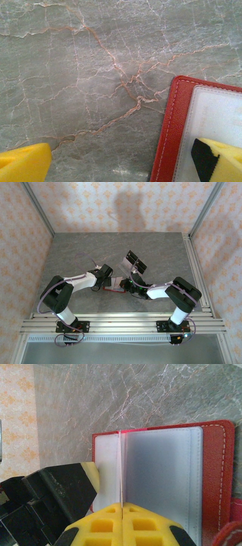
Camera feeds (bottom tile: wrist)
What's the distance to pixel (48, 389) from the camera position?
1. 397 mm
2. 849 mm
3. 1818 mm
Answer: 1
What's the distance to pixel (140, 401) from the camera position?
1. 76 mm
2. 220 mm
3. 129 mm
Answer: 3
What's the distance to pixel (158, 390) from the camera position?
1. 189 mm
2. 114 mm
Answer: 2
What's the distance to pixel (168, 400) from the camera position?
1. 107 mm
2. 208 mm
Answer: 1
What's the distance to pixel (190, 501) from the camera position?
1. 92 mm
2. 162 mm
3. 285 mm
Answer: 1
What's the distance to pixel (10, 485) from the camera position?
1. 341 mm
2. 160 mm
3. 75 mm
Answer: 2
